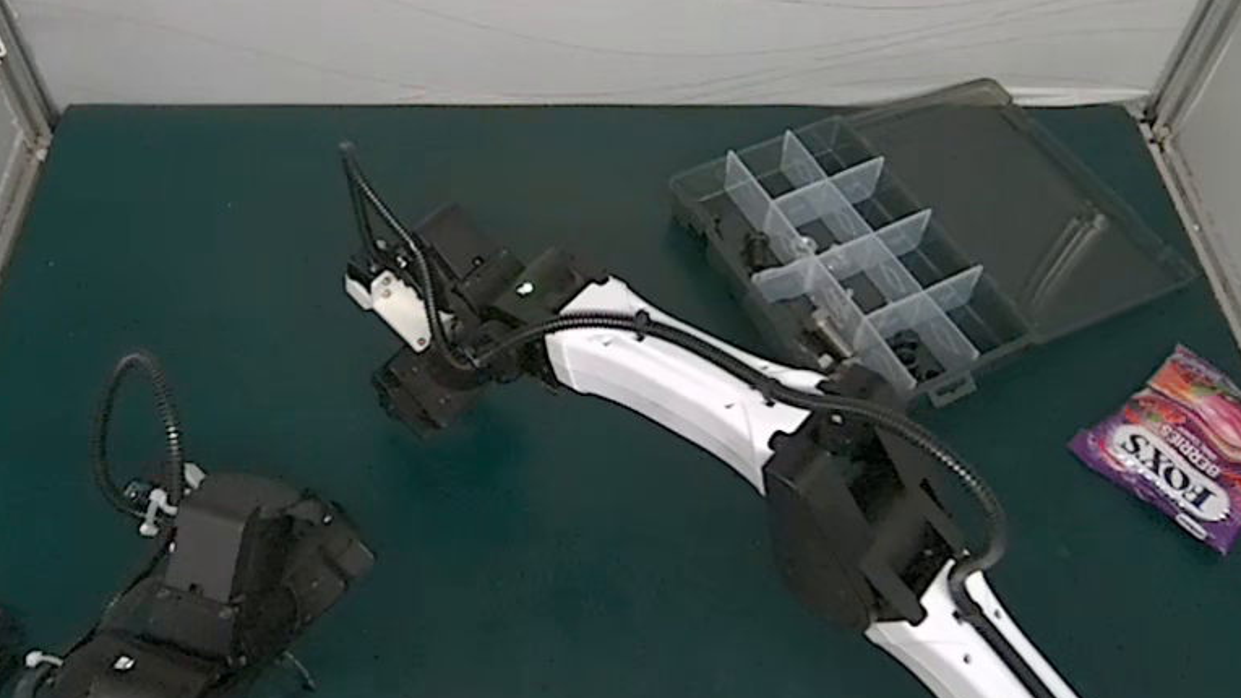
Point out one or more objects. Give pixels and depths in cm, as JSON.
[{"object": "clear compartment organizer box", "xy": [940, 221], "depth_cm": 110.8}, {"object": "pink Fox's candy bag", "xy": [1201, 450], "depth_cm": 96.6}]
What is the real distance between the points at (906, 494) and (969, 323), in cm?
45.4
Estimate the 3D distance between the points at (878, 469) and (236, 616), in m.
0.36
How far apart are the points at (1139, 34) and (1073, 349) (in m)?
0.38
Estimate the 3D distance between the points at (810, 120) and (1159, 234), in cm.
35.0
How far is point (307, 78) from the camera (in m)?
1.25
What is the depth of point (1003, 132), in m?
1.24
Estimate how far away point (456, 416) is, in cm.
92.1
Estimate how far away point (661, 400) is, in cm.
71.3
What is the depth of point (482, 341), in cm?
76.7
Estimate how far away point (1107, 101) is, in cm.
127.5
